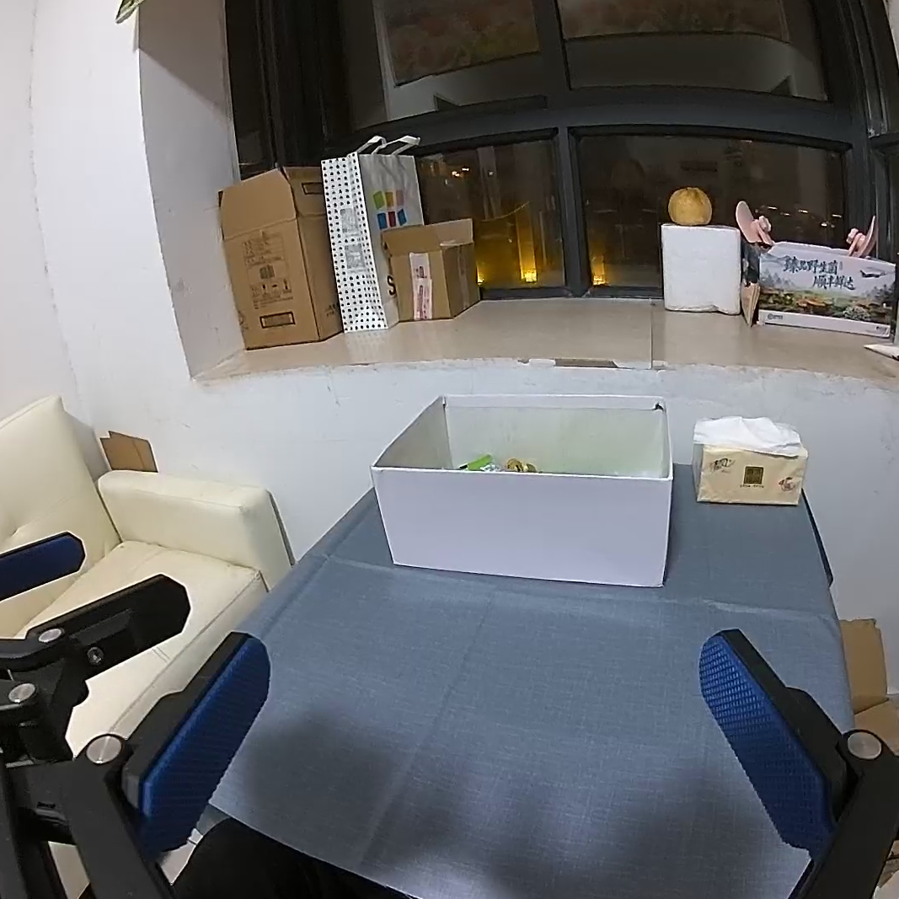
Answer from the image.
Query: how wide the white box seen at column 590, row 518 is? Use a full sentence.
Result: Side to side, the width of the white box seen at column 590, row 518 is about 0.280 metres.
Query: If I'm looking through this camera, how far away is the white box seen at column 590, row 518? Use a full sentence.
Result: The distance between the camera and the white box seen at column 590, row 518 comes out to 0.457 metres.
